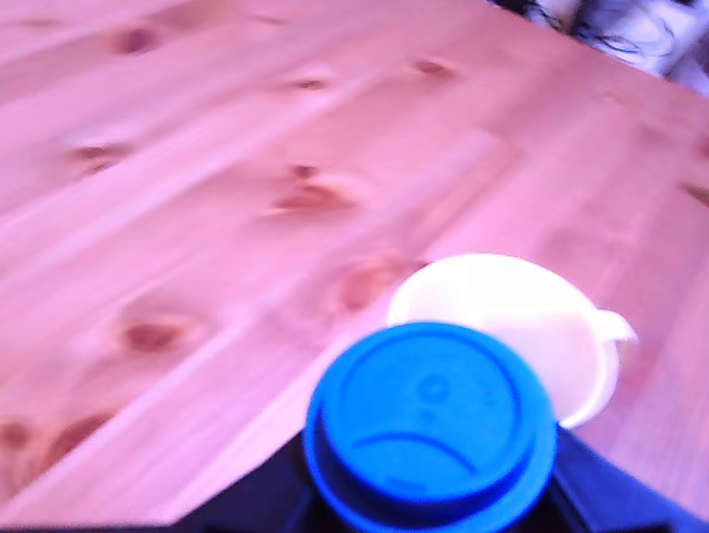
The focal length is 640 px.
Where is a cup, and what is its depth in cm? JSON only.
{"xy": [500, 296], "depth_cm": 27.4}
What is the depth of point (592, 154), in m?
0.476
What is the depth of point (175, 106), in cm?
43.9
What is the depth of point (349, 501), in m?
0.082
